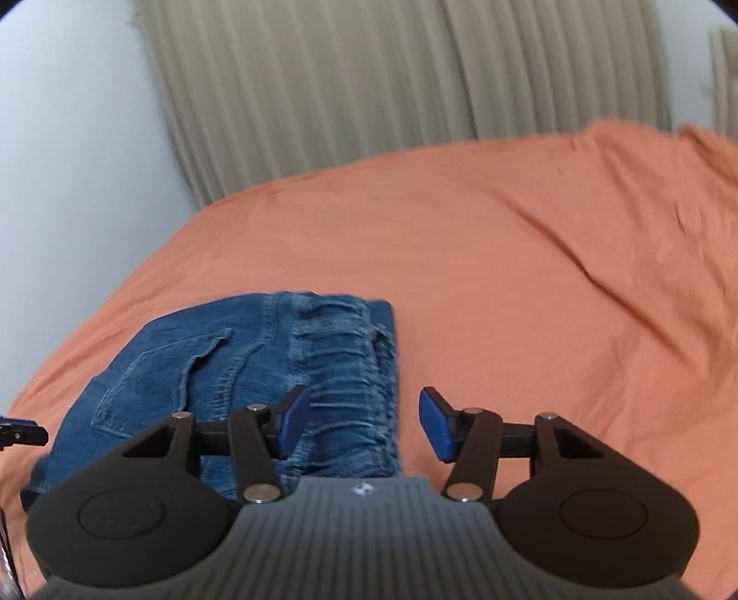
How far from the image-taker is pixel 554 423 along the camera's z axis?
0.084m

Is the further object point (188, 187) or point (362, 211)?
point (188, 187)

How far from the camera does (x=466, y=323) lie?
0.283 m

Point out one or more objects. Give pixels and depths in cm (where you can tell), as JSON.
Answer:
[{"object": "pocket", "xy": [152, 383], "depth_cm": 26.3}, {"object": "pale wall", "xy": [69, 162]}, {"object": "pleated beige curtain", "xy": [392, 83], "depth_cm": 113.1}, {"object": "pants", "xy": [258, 383], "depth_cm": 23.9}, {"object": "gathered elastic waistband", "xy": [351, 369], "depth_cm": 23.5}]

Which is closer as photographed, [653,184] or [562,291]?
[562,291]

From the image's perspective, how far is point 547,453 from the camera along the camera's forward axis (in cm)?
6.8

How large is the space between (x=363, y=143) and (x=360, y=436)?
1321 mm

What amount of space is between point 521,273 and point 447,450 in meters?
0.272

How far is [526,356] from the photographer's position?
0.776 feet

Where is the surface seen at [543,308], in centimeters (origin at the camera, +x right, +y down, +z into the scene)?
(14.9, -0.3, 27.1)

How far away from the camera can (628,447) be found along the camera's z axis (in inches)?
5.65

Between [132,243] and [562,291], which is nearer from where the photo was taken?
[562,291]

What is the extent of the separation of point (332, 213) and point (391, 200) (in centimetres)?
10.2

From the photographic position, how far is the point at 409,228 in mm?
453

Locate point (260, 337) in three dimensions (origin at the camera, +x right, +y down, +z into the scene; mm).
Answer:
(-94, 22, 286)

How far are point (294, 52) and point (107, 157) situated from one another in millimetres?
843

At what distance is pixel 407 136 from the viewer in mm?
1251

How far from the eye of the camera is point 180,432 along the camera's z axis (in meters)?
0.076
